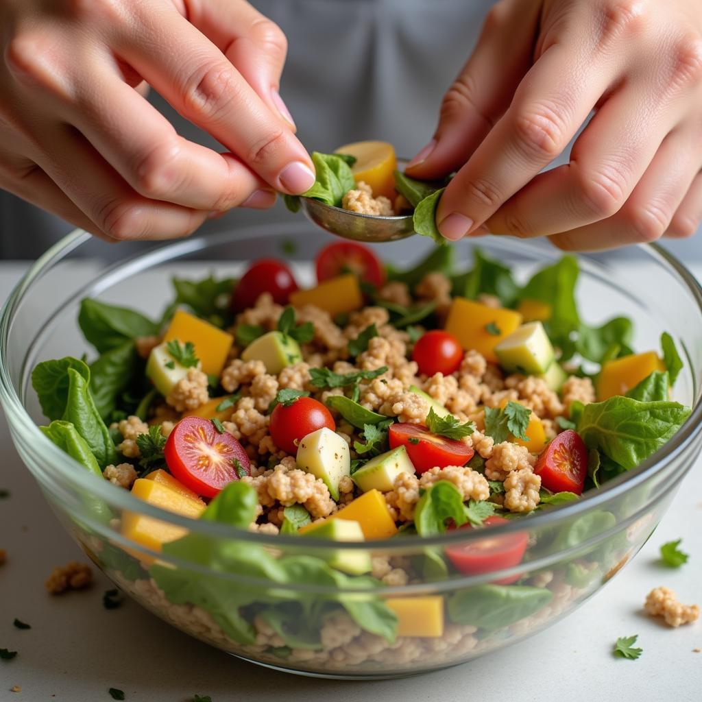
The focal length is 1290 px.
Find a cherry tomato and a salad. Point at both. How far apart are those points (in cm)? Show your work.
Cherry tomato: at (204, 456), depth ≈ 47.5 cm
Salad: at (356, 448), depth ≈ 48.4 cm
Difference across the image ≈ 5.6 cm
Depth difference = 48.4 - 47.5 = 0.9 cm
Total distance = √(difference across the image² + depth difference²) = √(5.6² + 0.9²) = 5.7 cm
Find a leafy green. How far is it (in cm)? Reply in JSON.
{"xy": [630, 427], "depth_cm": 49.0}
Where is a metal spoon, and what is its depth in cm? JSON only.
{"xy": [357, 222], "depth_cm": 49.9}
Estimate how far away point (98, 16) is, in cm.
43.9
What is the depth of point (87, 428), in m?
0.500
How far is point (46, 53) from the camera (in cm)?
43.7
